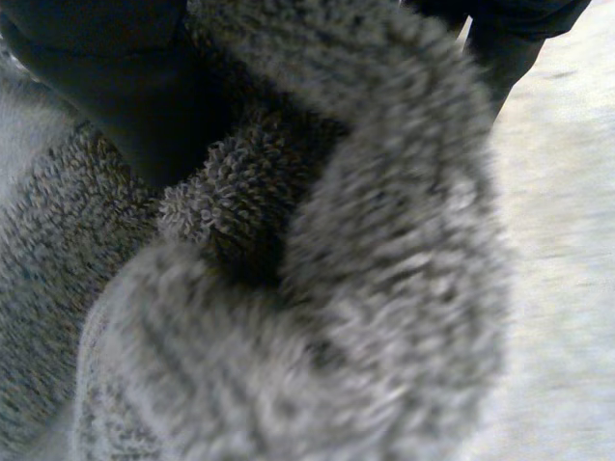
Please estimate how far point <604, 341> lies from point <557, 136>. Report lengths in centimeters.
The actual distance between point <604, 341> and point <557, 136> is close to 27.7 centimeters.
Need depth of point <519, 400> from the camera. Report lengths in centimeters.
The distance from the camera to point <519, 400> is 49.8 centimeters.
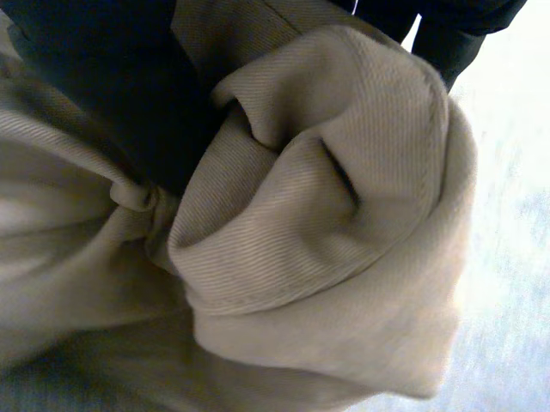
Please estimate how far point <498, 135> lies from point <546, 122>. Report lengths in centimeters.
The actual distance between point <498, 135> and point <546, 122> is close to 8.4 centimeters.
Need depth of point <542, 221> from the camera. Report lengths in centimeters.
The distance from the camera to point <542, 221> is 49.1 centimeters.
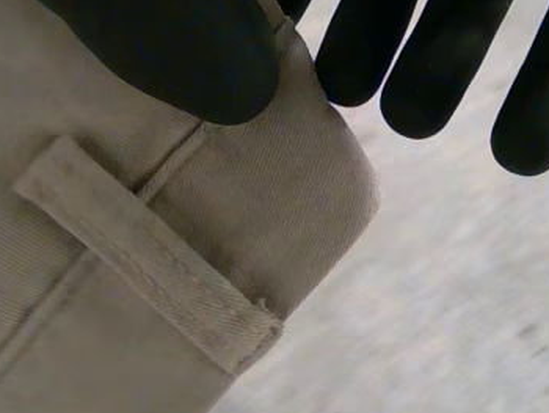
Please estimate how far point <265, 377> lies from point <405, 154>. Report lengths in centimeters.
The actual distance between point <265, 377> and point <405, 154> is close to 28.5 centimeters.
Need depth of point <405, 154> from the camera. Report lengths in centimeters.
The distance from the camera to point <405, 154> is 68.0 centimeters.
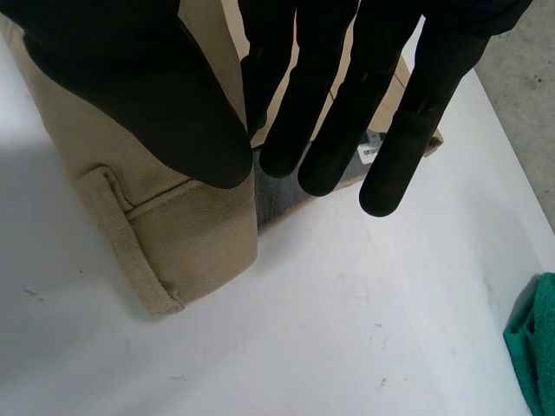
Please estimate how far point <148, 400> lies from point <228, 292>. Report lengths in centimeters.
The actual distance between point <148, 400> and point <228, 292> is close to 5.5 centimeters.
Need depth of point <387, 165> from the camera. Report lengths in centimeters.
The distance from the camera to point <387, 165> is 11.8 centimeters.
